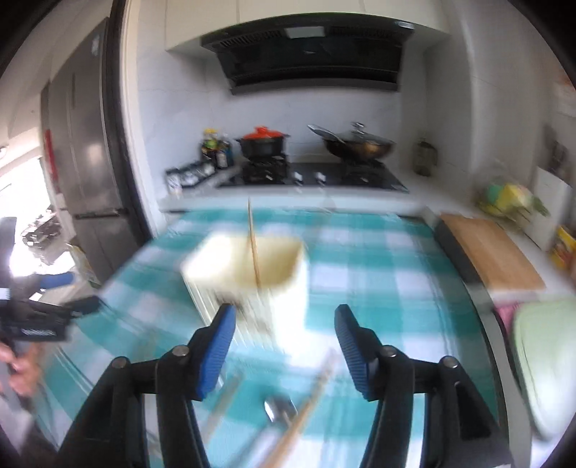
Q: Please report the distance between the lens and the surface at x=346, y=113.
A: Roughly 97.1 cm.
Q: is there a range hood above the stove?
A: yes, a black one
Q: From the viewpoint of this shot, is the wooden chopstick at x=254, y=248 under 50 cm away? (Y/N)
A: Y
Q: What distance separates the wok at x=356, y=146 from the camera?
A: Approximately 72.1 cm.
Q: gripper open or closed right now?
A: open
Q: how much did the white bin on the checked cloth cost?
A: can't tell from the photo
